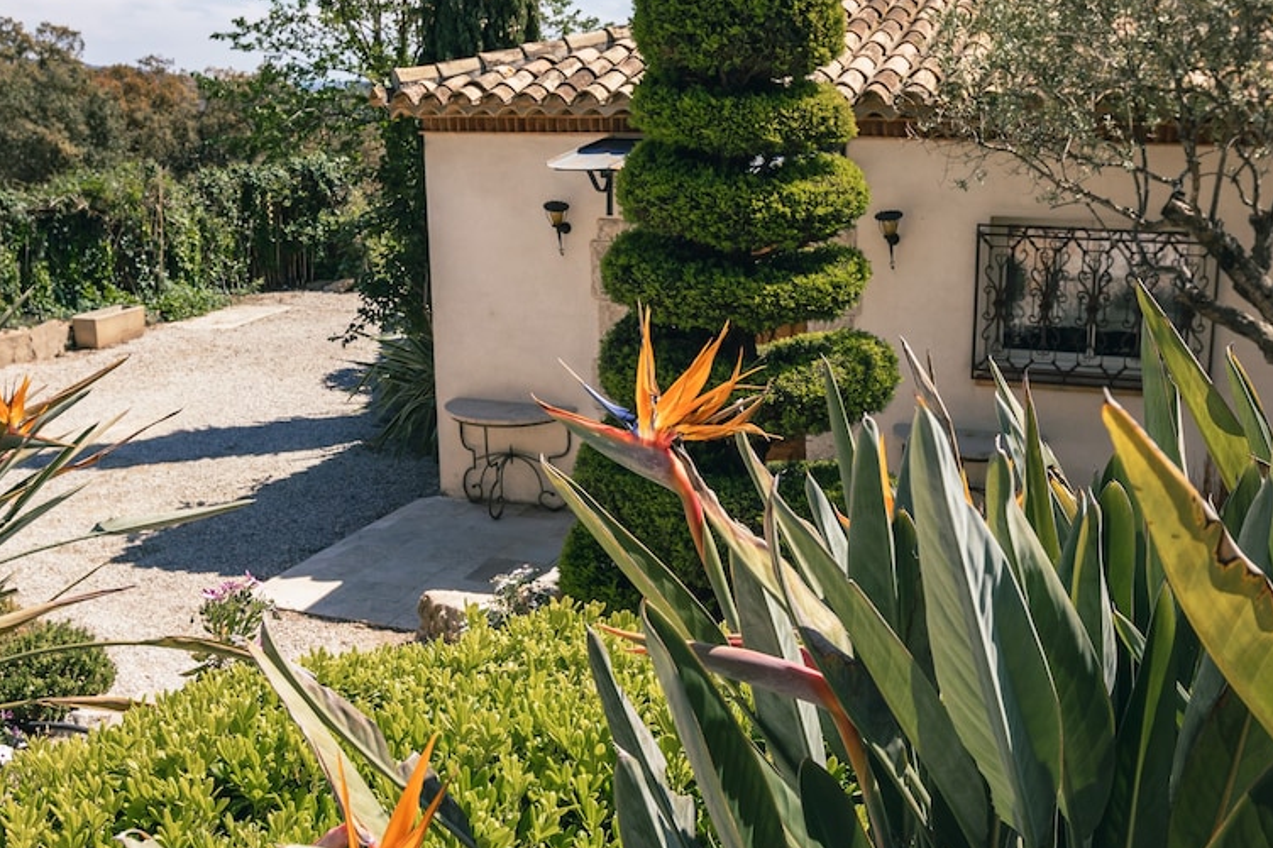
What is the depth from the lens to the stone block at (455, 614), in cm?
606.2
